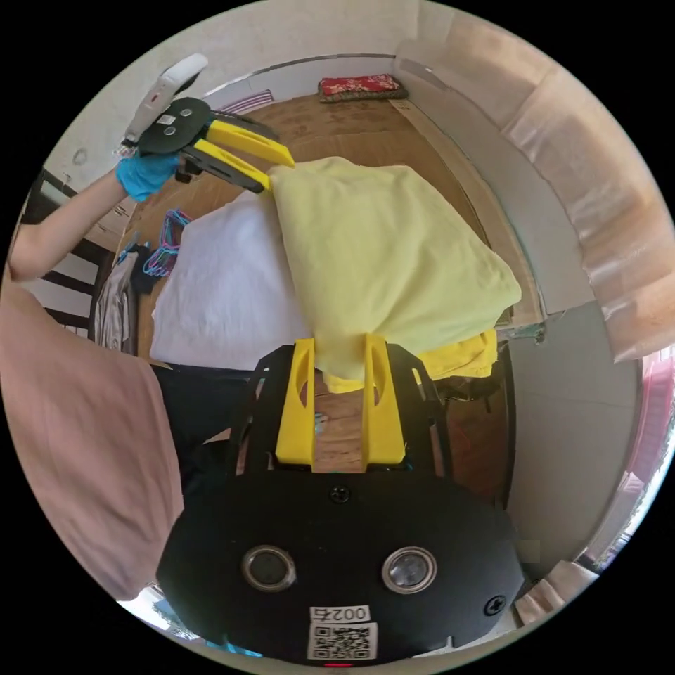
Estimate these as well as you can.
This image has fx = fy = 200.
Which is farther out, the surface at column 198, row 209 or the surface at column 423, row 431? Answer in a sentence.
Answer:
Between the surface at column 198, row 209 and the surface at column 423, row 431, the greater distance from the camera belongs to the surface at column 198, row 209.
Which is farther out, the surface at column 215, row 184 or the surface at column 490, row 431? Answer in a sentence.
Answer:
Between the surface at column 215, row 184 and the surface at column 490, row 431, the greater distance from the camera belongs to the surface at column 490, row 431.
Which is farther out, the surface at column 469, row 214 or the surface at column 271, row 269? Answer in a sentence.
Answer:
Between the surface at column 469, row 214 and the surface at column 271, row 269, the greater distance from the camera belongs to the surface at column 469, row 214.
